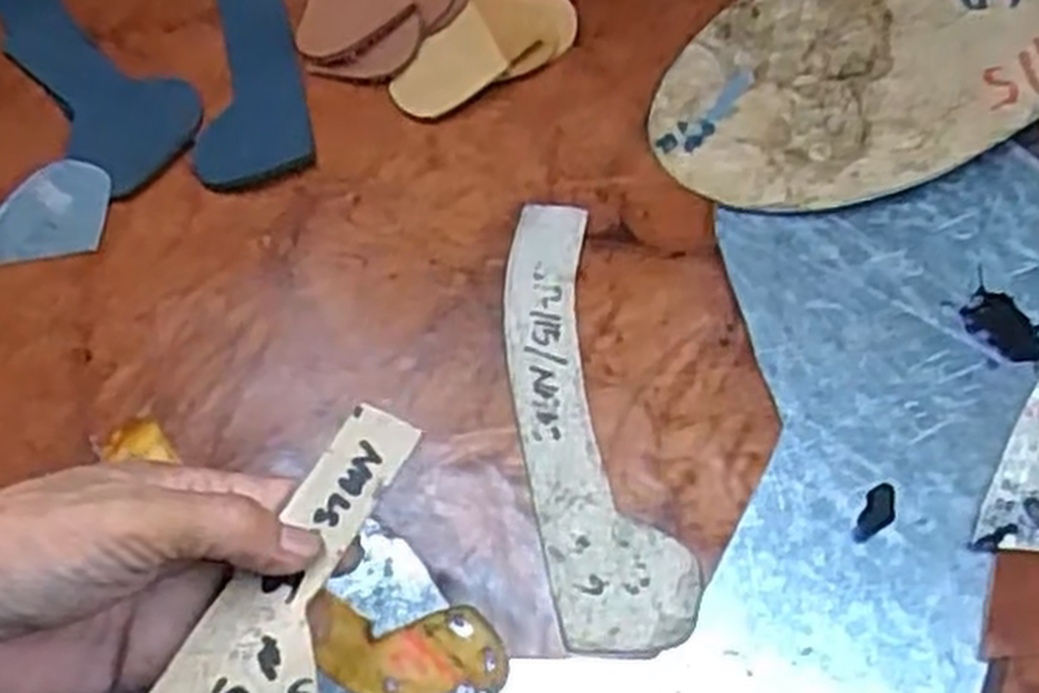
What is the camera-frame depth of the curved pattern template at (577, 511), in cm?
46.7
